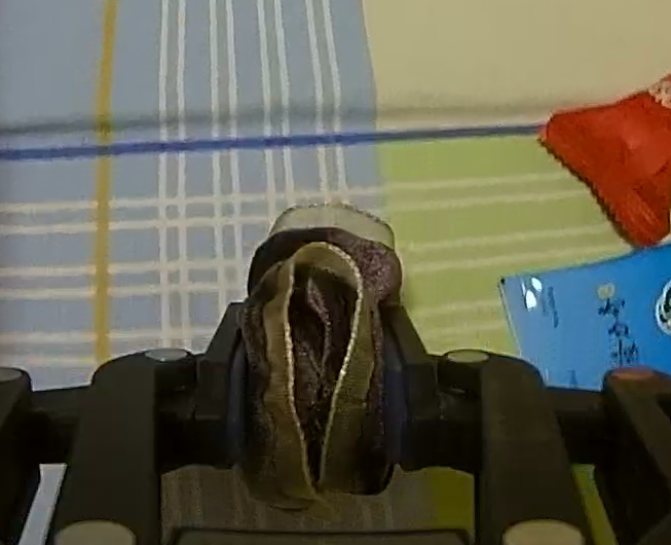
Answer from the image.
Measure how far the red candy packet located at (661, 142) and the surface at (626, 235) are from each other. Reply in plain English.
Close to 28 mm.
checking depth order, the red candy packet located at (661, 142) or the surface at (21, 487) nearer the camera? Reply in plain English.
The surface at (21, 487).
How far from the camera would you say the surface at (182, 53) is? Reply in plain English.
Somewhere near 204 mm.
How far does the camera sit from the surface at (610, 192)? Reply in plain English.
197 mm from the camera.
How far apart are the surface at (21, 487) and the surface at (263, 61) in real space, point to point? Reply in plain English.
Looks like 148 mm.
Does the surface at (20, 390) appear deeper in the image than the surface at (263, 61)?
no
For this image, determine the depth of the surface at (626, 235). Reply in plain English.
The camera is 203 mm from the surface at (626, 235).
